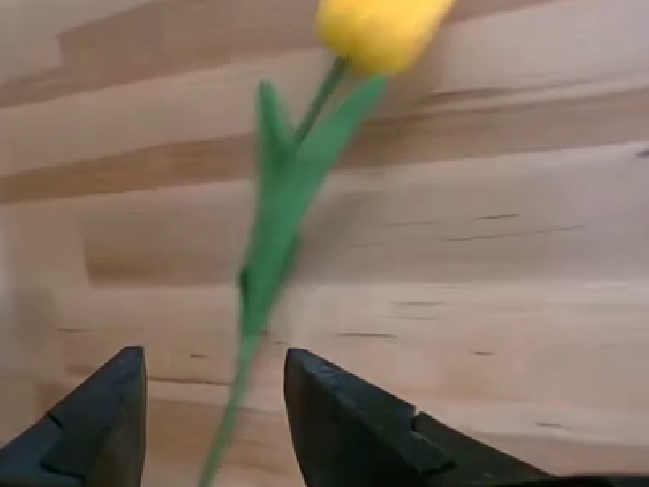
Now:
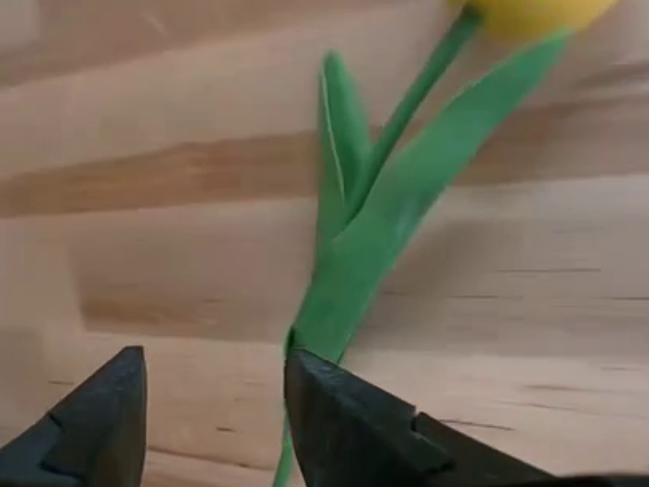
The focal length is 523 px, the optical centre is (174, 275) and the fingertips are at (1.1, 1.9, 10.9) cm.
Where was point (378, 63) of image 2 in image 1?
[295, 87]
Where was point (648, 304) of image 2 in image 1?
[470, 243]
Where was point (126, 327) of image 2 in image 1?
[123, 281]
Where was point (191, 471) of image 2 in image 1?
[172, 393]
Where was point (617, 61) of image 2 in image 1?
[434, 90]
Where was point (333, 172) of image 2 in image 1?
[266, 161]
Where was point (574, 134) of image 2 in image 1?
[419, 134]
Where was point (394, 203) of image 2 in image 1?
[306, 180]
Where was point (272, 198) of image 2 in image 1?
[224, 180]
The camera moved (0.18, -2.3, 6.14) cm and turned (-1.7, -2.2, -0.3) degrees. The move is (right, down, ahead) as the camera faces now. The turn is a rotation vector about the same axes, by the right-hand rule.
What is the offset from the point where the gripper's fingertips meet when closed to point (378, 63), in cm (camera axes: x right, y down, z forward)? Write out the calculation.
Match in image 1: (295, 87)
Lens distortion: small
Corrected for the turn = (295, 87) rotated by (1.7, 2.2, 0.3) degrees = (319, 68)
Parallax in x = 319 - 378 = -59 px
Pixels from centre = 319 - 174 = 145 px
Depth = (focal length × move right - pixels from centre × move ahead) / parallax = (523 × 0.18 - 145 × 6.14) / (-59) = (94.14 - 890.3) / (-59) = -796.16 / (-59) = 13.5 cm
Right of the camera = (x - centre x) × depth / focal length = (378 - 174) × 13.5 / 523 = 5.3 cm
Down from the camera = (y - centre y) × depth / focal length = (63 - 275) × 13.5 / 523 = -5.5 cm
From the fingertips = (right, down, depth) - fingertips = (5.3, -5.5, 13.5) - (1.1, 1.9, 10.9) = (4.2, -7.4, 2.6) cm
If I closed now, would that point be between the fingertips? no
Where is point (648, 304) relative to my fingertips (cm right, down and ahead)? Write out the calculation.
Match in image 1: (470, 243)
Lens distortion: small
Corrected for the turn = (470, 243) rotated by (1.7, 2.2, 0.3) degrees = (498, 228)
Parallax in x = 498 - 648 = -150 px
Pixels from centre = 498 - 174 = 324 px
Depth = (focal length × move right - pixels from centre × move ahead) / parallax = (523 × 0.18 - 324 × 6.14) / (-150) = (94.14 - 1989.36) / (-150) = -1895.22 / (-150) = 12.6 cm
Right of the camera ≈ 11.6 cm
Down from the camera ≈ 0.7 cm
From the fingertips = (right, down, depth) - fingertips = (11.6, 0.7, 12.6) - (1.1, 1.9, 10.9) = (10.5, -1.2, 1.7) cm
If I closed now, would that point be between the fingertips? no
